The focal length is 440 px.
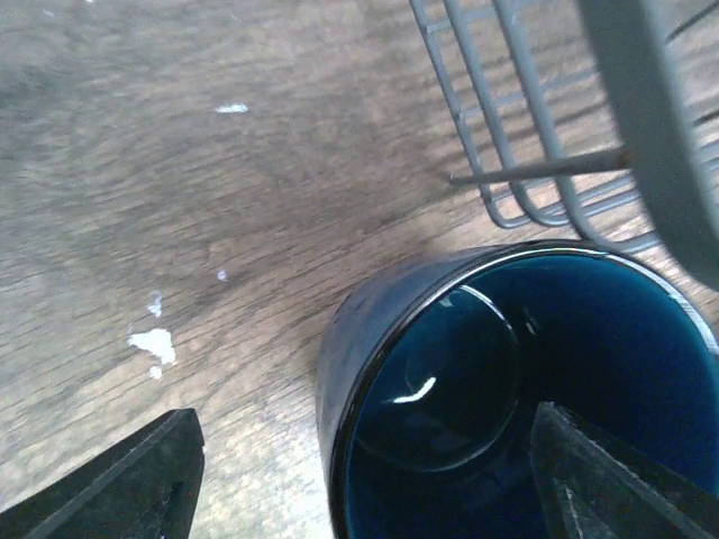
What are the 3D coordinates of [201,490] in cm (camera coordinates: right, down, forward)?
(-5.8, 7.7, 15.5)

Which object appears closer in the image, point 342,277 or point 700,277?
point 700,277

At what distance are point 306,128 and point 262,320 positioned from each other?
0.072m

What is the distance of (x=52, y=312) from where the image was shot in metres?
0.146

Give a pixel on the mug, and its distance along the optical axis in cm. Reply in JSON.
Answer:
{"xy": [517, 393], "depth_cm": 16.5}

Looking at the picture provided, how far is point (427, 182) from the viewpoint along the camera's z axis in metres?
0.169

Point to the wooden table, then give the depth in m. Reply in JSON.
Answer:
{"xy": [147, 338], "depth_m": 0.152}

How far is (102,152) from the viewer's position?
0.148 m

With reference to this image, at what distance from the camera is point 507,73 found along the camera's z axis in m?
0.174

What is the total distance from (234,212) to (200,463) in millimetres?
88

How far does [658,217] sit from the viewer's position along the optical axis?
0.202 feet

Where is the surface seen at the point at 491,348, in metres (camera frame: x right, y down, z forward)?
(0.048, 0.028, 0.164)

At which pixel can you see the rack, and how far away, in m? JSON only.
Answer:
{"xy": [528, 168], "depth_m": 0.102}

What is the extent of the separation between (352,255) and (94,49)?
112 mm

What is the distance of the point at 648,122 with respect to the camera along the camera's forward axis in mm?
58

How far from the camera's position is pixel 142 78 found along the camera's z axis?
0.493 feet

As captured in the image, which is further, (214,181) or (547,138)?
(214,181)

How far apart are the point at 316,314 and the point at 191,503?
81mm

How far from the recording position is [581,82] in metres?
0.180

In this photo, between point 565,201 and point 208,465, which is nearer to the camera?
point 565,201
